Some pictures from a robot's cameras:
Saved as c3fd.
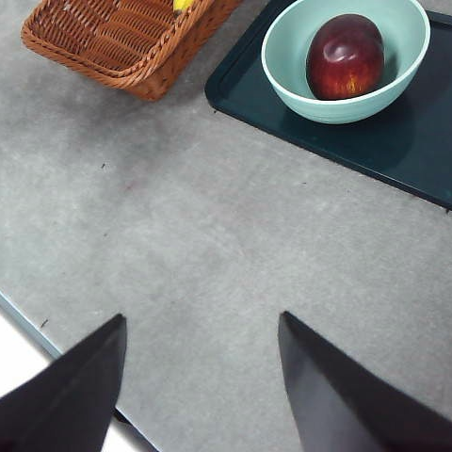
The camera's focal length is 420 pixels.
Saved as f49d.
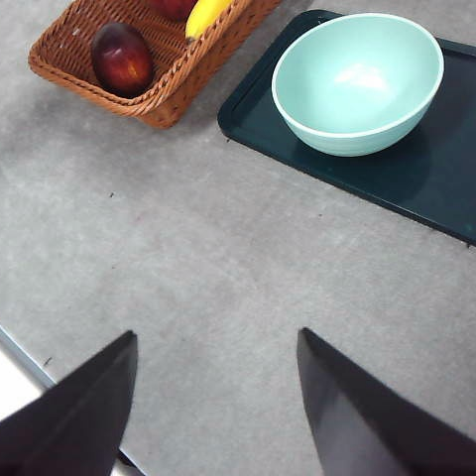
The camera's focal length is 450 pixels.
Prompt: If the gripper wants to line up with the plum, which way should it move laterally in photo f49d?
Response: Left.

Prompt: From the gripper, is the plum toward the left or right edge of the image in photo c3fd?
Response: Right.

